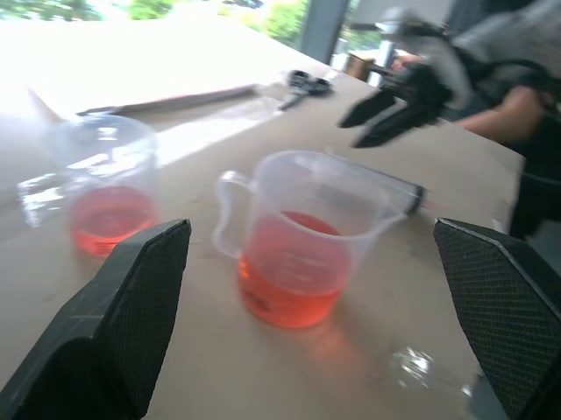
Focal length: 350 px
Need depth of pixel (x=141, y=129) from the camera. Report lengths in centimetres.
26 cm

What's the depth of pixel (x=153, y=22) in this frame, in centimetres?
68 cm

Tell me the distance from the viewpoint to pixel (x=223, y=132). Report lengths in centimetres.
44 cm

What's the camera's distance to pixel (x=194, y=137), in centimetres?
42 cm

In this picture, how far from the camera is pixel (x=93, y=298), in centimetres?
6 cm

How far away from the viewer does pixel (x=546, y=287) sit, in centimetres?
6 cm

